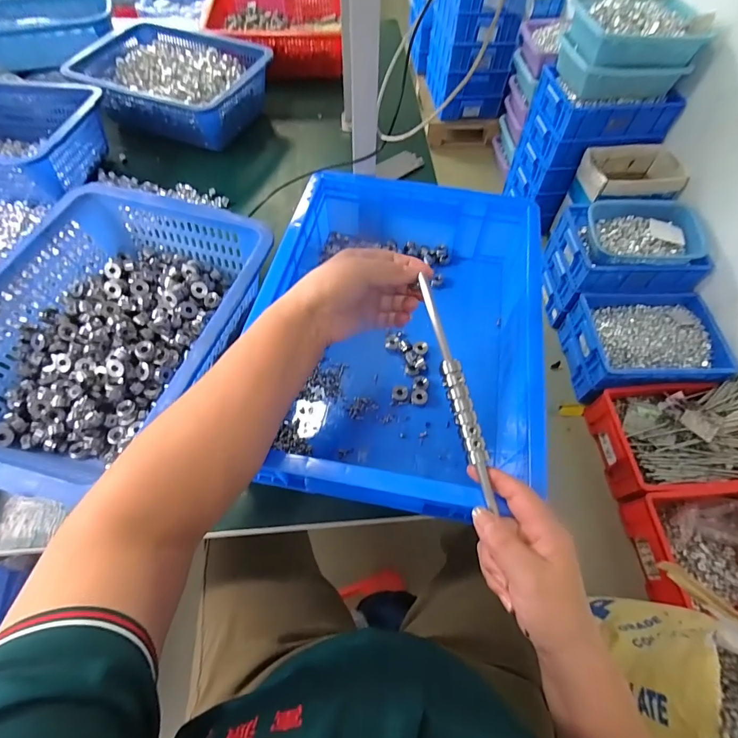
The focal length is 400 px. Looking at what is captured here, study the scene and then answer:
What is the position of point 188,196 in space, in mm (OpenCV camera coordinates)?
(-302, -287, 671)

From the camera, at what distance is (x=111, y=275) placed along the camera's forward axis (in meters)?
0.504

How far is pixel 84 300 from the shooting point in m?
0.487

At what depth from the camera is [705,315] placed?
4.288 feet

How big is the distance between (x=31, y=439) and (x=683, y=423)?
1.513 metres

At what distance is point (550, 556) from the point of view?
0.926 feet

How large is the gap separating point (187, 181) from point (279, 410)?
57.3 centimetres

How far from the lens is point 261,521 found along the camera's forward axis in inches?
16.76

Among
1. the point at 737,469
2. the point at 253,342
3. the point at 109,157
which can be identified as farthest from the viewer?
the point at 737,469

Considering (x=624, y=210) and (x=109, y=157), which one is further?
(x=624, y=210)

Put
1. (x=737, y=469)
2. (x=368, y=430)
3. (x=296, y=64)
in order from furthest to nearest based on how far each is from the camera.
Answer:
(x=737, y=469) > (x=296, y=64) > (x=368, y=430)

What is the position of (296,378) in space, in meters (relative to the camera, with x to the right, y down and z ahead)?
(-0.062, 0.009, 0.341)

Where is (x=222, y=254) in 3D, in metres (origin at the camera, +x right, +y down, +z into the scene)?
(-0.197, -0.152, 0.537)

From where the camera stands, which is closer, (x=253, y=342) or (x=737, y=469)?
(x=253, y=342)

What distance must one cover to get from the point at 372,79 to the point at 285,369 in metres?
0.370

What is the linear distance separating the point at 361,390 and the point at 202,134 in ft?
1.855

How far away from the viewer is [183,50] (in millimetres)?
766

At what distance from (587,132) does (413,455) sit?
5.025 feet

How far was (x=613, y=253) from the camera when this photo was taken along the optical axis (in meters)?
1.310

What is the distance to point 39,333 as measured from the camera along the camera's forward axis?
1.545 feet

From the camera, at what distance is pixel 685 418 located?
1.183 meters
